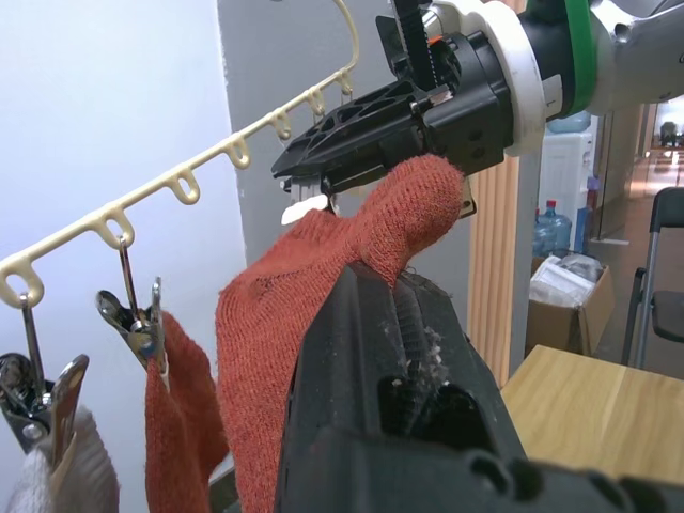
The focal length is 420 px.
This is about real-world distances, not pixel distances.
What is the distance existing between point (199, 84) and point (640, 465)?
0.780 m

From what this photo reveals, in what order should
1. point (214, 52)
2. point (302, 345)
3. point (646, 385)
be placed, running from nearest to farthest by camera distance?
point (302, 345) → point (646, 385) → point (214, 52)

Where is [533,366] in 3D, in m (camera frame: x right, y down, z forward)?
(0.209, 0.119, 0.454)

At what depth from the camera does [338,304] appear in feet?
0.244

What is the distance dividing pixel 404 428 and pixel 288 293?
5.8 centimetres

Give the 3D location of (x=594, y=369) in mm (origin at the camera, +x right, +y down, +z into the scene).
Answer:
(256, 114, 420)

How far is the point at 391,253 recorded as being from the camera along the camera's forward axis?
0.299 feet

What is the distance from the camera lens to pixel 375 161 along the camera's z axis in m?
0.165

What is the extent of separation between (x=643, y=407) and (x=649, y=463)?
62mm

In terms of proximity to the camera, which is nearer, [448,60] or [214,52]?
[448,60]

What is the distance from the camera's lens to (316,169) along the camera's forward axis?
16.7 cm

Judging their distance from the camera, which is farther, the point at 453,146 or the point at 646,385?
the point at 646,385

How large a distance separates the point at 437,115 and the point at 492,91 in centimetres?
2.3

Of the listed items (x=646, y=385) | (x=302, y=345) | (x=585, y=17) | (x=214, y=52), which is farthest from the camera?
(x=214, y=52)

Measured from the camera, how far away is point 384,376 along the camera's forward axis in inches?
2.38

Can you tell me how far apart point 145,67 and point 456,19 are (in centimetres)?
65.7

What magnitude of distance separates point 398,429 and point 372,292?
0.025 metres

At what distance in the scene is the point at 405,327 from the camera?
0.241ft

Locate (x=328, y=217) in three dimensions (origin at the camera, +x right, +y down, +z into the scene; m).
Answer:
(-0.004, -0.013, 0.144)

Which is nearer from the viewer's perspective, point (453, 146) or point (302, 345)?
point (302, 345)

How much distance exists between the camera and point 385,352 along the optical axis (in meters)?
0.064

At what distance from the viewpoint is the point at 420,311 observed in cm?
7.6

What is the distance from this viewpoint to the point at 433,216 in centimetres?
9.1
